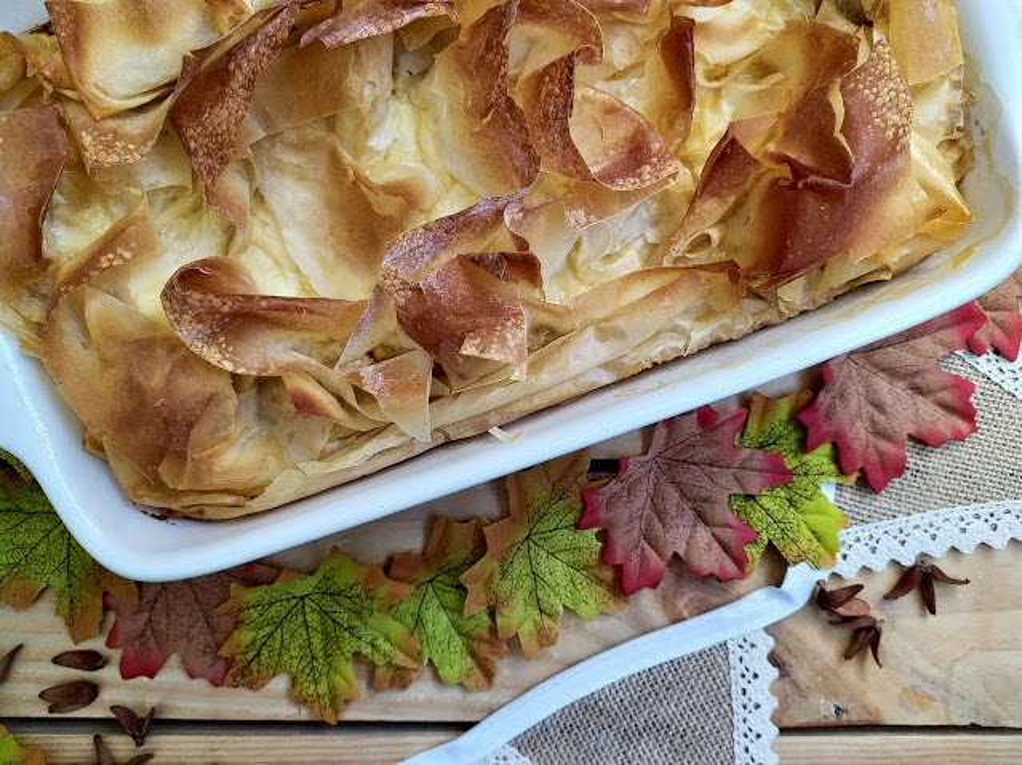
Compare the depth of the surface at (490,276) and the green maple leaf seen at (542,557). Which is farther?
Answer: The green maple leaf seen at (542,557), I'd say.
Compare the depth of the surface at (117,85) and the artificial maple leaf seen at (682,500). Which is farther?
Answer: The artificial maple leaf seen at (682,500), I'd say.
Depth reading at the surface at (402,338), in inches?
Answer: Roughly 17.2 inches.
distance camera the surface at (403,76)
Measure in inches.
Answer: Roughly 18.3 inches.
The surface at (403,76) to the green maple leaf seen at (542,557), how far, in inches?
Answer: I'd say 6.7 inches.
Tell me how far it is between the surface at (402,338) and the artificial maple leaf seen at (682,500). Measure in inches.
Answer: It comes to 4.9 inches.
